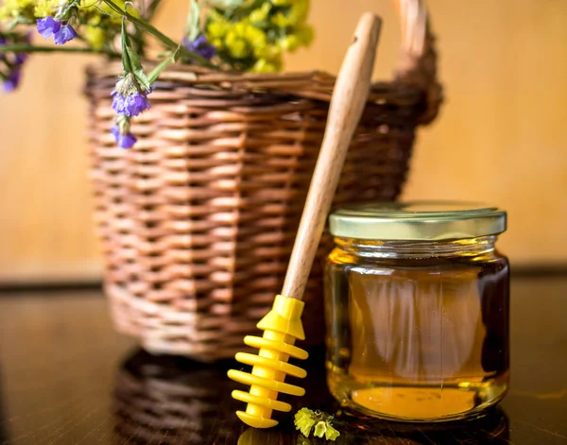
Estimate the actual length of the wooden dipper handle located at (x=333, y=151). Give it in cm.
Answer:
It comes to about 11.6 cm.
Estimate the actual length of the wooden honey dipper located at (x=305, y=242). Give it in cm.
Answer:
It comes to about 17.0 cm.
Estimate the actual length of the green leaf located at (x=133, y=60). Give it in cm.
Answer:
It comes to about 2.8 cm.
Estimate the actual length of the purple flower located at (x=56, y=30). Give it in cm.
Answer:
It comes to about 1.5 cm.
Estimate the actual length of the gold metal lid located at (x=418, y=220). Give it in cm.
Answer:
It comes to about 6.6 cm.
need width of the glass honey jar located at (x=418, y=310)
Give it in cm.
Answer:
Around 6.9 cm, I'd say.
